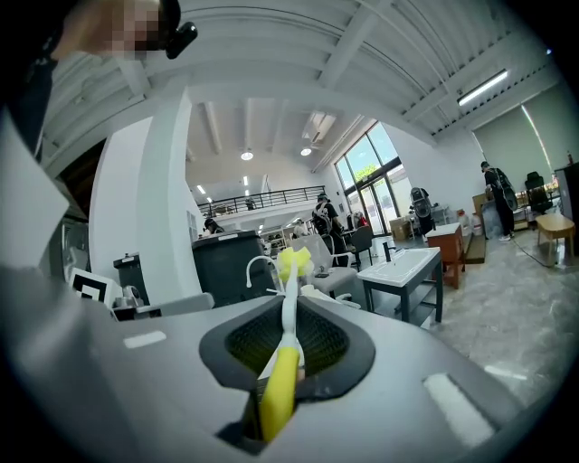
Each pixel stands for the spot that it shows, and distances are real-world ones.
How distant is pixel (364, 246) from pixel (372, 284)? 4.6 feet.
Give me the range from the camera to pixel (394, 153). 11.8 feet.
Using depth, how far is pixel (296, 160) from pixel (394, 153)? 14.8 feet.
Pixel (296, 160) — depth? 21.5 feet.
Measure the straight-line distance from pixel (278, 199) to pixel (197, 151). 14.0 feet.
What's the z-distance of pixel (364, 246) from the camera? 7.0 feet.
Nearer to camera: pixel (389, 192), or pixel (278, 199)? Pixel (389, 192).
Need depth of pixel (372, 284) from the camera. 2.9 feet.
